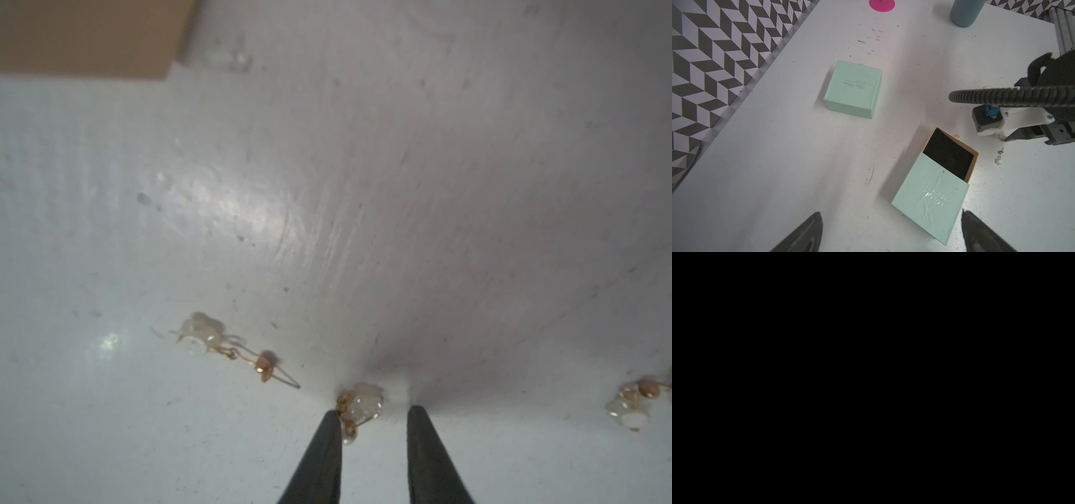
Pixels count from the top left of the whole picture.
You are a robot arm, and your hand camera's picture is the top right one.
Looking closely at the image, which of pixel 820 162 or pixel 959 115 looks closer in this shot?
pixel 820 162

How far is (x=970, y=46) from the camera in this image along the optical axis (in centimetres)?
37.3

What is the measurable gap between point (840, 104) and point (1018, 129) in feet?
0.991

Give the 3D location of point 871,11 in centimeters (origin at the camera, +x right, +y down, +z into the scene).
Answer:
(-2.8, -31.8, 40.0)

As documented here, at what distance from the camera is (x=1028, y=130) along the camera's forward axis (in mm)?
216

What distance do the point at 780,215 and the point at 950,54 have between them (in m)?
0.477

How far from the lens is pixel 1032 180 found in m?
0.266

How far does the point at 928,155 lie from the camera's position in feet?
0.827

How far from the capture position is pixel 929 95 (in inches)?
12.31

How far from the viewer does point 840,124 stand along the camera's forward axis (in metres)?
0.278

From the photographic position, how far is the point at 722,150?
9.93 inches

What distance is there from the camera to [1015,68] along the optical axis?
35.7 cm

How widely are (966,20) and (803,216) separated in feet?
1.847

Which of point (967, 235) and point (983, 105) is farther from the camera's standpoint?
point (983, 105)

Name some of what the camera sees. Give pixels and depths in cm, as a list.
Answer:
- drawer [949, 153]: 25.8 cm

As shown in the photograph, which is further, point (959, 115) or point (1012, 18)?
point (1012, 18)

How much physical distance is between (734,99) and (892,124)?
0.331 metres

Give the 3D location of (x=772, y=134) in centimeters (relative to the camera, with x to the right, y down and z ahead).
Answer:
(-20.7, 0.7, 26.6)
